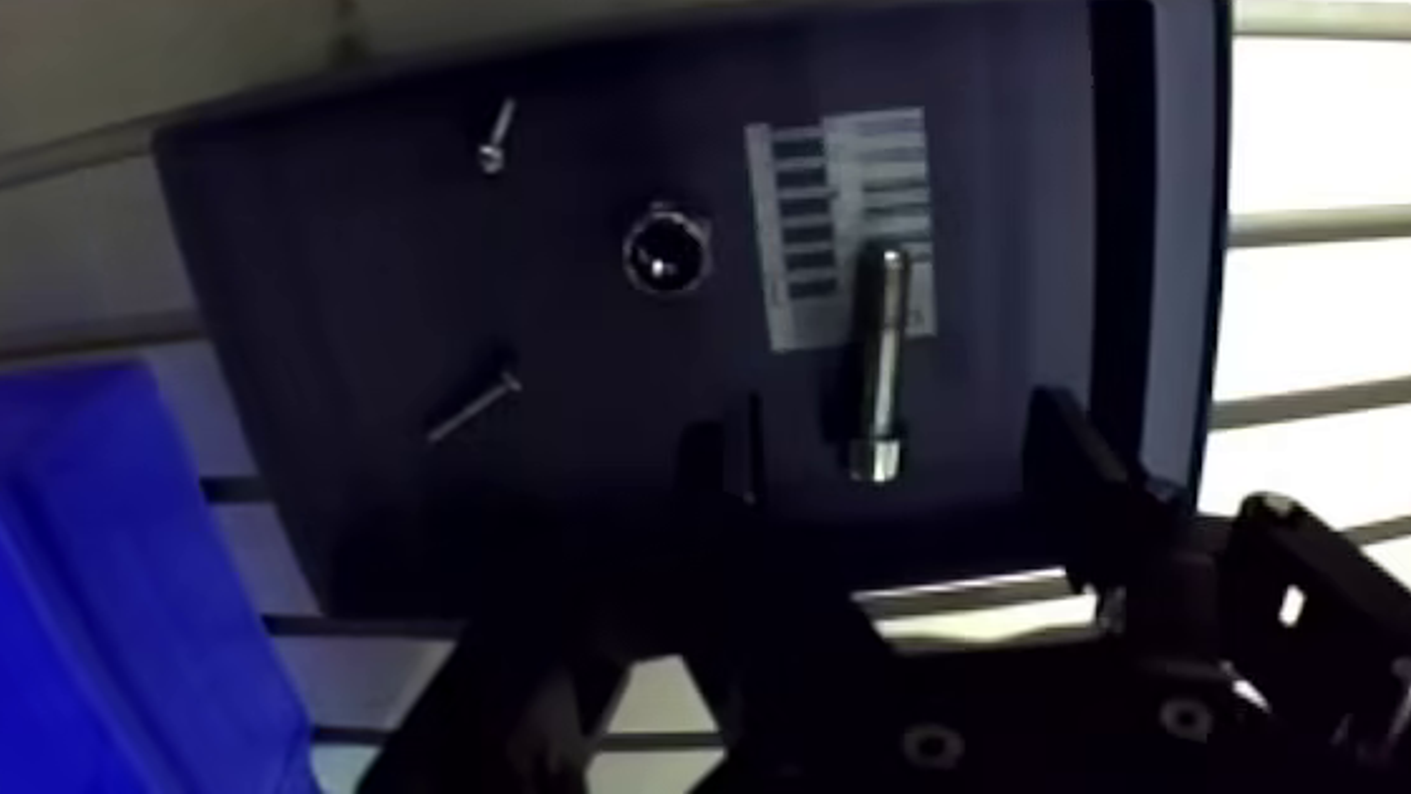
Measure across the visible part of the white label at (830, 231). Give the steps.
Actual size ≈ 3.6 cm
Endpoints: (756, 240), (931, 219)
Apparent size = √((931 - 756)² + (240 - 219)²) = 176 px
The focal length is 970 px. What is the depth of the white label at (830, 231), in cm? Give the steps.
Distance from the camera = focal length · actual size / apparent size = 970 · 3.6 / 176 = 19.8 cm
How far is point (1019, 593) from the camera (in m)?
0.250
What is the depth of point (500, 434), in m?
0.220
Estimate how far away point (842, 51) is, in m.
0.182
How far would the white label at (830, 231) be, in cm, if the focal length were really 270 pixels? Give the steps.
Distance from the camera = focal length · actual size / apparent size = 270 · 3.6 / 176 = 5.5 cm
